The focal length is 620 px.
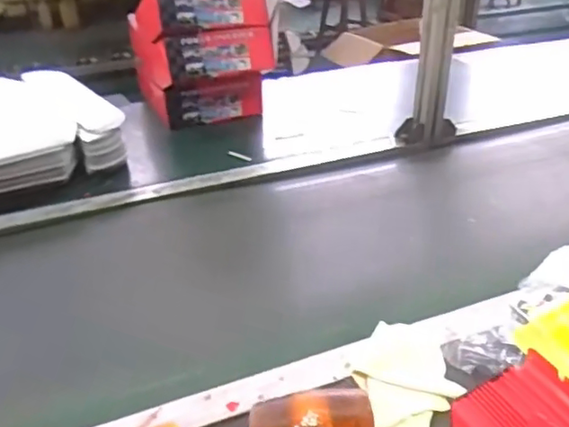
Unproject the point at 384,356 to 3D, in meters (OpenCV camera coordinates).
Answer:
(0.102, 0.146, 0.628)

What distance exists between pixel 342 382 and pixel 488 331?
6.78 inches

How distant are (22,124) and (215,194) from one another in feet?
1.528

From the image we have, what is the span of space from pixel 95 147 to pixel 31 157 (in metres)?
0.097

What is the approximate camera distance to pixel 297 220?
94.2 centimetres

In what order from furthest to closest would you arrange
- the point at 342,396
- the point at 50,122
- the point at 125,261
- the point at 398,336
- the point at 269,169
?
the point at 50,122
the point at 269,169
the point at 125,261
the point at 398,336
the point at 342,396

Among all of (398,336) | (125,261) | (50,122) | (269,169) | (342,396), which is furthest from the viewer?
(50,122)

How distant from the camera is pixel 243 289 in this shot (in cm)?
92.5

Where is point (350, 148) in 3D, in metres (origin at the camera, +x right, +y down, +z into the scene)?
(0.111, -0.110, 1.050)

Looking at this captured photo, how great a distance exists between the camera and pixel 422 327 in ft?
2.184

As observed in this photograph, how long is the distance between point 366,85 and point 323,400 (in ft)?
2.575

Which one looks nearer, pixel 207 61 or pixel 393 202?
pixel 393 202

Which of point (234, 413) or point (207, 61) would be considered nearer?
point (234, 413)

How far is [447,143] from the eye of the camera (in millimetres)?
1083

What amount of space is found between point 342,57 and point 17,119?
1537 millimetres

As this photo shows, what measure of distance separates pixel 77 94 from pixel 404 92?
0.606 meters

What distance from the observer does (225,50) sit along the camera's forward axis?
1030 millimetres

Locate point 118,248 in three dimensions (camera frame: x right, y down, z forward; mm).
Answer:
(-245, 52, 909)

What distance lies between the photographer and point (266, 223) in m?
0.944

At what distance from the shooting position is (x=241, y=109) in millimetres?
1161

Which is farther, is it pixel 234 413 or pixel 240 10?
pixel 240 10

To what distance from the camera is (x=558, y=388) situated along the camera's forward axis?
0.407m

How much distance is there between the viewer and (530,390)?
0.407 m
